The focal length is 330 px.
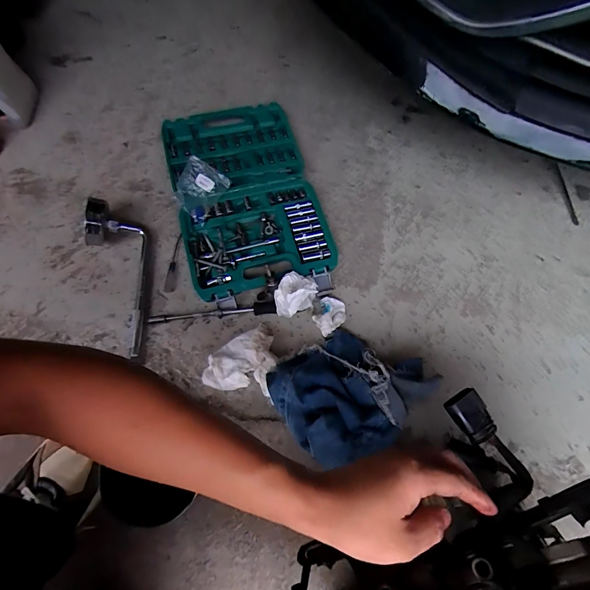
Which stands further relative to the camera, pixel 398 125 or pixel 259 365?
pixel 398 125

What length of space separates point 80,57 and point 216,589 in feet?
3.117

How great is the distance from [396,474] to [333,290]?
341 mm

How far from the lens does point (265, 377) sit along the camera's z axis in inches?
19.20

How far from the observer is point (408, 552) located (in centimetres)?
22.8

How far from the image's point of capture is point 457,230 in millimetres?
622

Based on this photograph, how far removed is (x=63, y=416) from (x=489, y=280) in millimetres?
638

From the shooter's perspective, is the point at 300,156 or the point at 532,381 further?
the point at 300,156

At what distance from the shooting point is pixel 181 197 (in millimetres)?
556

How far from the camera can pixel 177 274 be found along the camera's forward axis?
1.832ft

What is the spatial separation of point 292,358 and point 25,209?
0.544m

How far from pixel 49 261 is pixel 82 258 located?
5.6cm

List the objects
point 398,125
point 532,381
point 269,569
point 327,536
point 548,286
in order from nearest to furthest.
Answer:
point 327,536, point 269,569, point 532,381, point 548,286, point 398,125

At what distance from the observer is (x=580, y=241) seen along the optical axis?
628 mm

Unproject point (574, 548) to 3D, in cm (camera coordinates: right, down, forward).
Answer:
(23.0, 20.8, 26.8)

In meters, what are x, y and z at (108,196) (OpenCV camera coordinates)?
(-0.343, -0.181, 0.600)

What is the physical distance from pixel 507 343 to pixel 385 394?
255 mm

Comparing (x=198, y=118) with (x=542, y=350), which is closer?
(x=542, y=350)

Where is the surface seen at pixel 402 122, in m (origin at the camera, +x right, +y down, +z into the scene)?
(0.233, -0.375, 0.707)

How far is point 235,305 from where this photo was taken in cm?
54.1

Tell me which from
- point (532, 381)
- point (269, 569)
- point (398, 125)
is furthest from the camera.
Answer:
point (398, 125)

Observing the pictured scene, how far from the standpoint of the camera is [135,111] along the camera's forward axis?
2.248 feet

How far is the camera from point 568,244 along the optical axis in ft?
2.051
